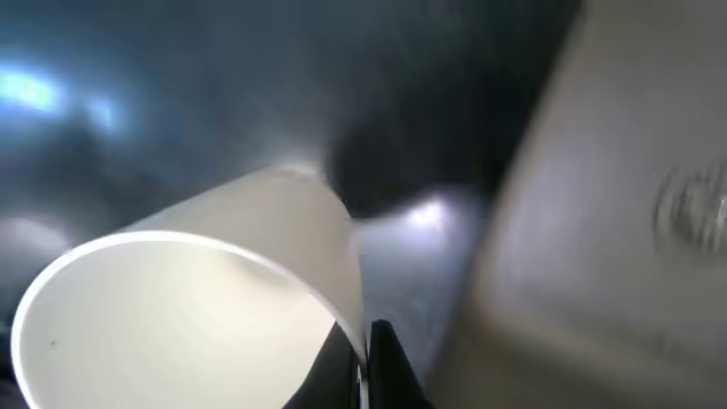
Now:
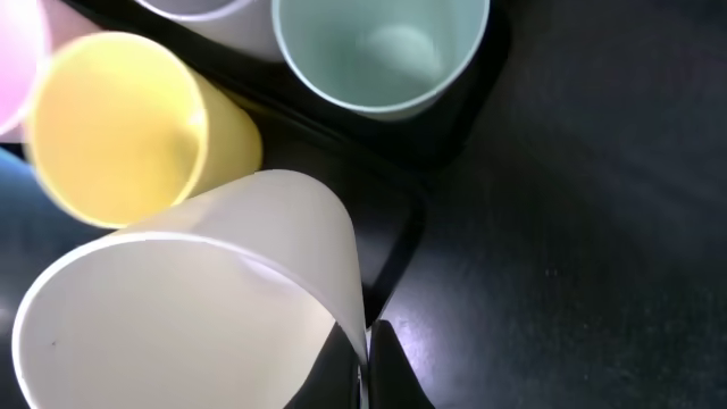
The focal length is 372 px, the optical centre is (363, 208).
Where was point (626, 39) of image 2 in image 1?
out of view
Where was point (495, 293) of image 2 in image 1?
out of view
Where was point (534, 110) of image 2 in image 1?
out of view
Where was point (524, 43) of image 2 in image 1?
out of view
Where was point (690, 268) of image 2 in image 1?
out of view
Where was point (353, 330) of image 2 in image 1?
on the gripper
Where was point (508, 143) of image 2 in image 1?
out of view
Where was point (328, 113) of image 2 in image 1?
out of view
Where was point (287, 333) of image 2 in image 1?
moved
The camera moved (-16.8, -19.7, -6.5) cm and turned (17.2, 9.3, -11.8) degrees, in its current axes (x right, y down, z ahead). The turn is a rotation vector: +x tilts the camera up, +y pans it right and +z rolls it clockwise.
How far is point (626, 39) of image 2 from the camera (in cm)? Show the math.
Same point in image 1: out of view, so can't triangulate
Depth by eye ≈ 19.3 cm
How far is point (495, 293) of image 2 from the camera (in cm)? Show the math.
Same point in image 1: out of view, so can't triangulate
Depth by eye ≈ 21.6 cm
